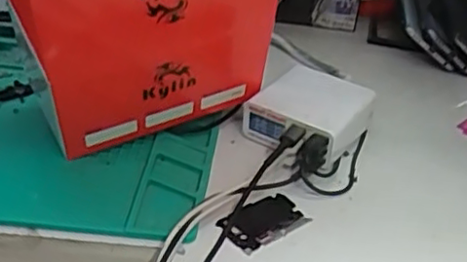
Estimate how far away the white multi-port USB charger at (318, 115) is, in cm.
56.1
